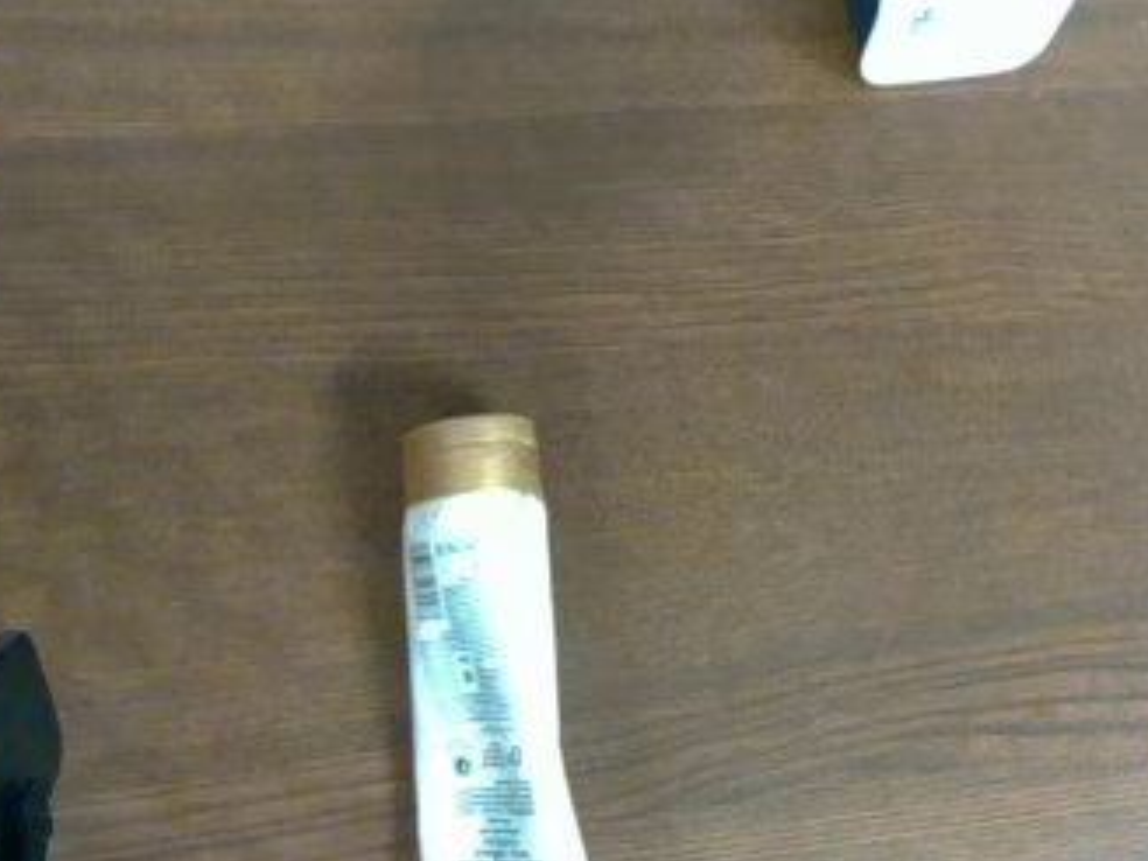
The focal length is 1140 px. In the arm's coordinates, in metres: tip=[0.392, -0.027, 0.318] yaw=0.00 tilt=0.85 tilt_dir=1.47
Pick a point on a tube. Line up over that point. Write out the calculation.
Tube: pixel (498, 827)
Going straight down, the gripper lands at: (517, 731)
Offset right in the picture ≈ -0.004 m
Offset up in the picture ≈ -0.027 m
Picture right, in the arm's axes = (cos(yaw), sin(yaw)) = (cos(0.00), sin(0.00)) = (1.000, 0.000)
Picture up, in the arm's axes = (-sin(yaw), cos(yaw)) = (0.000, 1.000)
Move = offset right * picture right + offset up * picture up = -0.004 * (1.000, 0.000) + (-0.027) * (0.000, 1.000) = (-0.004, -0.027) m
Goal = tip + move = (0.392, -0.027) + (-0.004, -0.027) = (0.388, -0.054) m
Length of the move = sqrt((-0.004)^2 + (-0.027)^2) = 0.027 m
Lined up to begin with (within 0.02 m)? 0.027 >= 0.02, so no
